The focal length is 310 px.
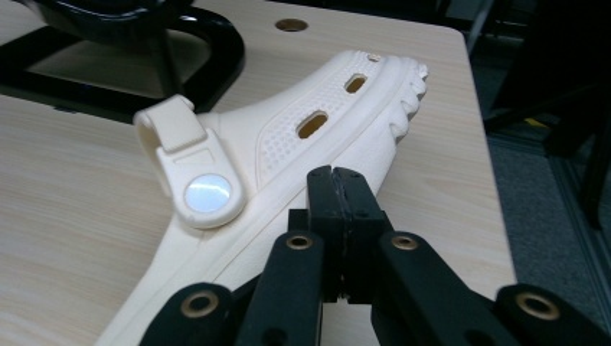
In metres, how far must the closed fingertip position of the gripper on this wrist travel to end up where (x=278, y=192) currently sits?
0.027

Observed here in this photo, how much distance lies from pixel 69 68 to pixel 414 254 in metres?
0.428

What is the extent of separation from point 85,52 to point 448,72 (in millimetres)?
447

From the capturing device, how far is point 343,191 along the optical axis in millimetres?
95

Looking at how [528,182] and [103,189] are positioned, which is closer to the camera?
[103,189]

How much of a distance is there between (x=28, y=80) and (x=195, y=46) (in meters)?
0.176

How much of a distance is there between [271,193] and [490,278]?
0.541 feet

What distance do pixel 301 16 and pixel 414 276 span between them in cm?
50.1

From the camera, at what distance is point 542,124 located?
1295 mm

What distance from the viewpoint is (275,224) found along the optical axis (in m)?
0.114

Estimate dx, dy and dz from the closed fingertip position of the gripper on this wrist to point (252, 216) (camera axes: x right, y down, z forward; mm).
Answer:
(-29, 11, 9)

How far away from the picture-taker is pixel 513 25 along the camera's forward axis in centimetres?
194.9

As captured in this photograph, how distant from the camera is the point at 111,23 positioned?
209mm

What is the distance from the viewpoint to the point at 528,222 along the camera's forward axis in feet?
3.229

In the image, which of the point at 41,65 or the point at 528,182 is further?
the point at 528,182

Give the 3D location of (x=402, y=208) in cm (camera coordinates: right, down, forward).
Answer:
(7.5, 2.7, 24.0)

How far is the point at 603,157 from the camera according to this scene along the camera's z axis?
985 mm

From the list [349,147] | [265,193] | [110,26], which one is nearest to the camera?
[265,193]

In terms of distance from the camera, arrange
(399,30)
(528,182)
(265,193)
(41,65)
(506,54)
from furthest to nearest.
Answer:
1. (506,54)
2. (528,182)
3. (399,30)
4. (41,65)
5. (265,193)

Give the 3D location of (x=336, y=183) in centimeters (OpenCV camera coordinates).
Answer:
(1.1, 0.4, 10.5)

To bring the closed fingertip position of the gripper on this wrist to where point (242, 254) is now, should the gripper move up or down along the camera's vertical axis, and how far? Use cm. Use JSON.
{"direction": "down", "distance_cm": 2.1}

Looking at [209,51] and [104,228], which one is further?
[209,51]

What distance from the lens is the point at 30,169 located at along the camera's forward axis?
250mm

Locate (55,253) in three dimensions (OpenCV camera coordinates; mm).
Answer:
(-162, 52, 202)

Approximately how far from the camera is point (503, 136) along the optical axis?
4.192 feet

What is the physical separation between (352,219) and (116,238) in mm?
194

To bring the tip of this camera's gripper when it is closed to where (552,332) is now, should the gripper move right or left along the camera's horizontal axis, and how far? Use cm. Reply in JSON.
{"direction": "right", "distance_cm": 3.1}
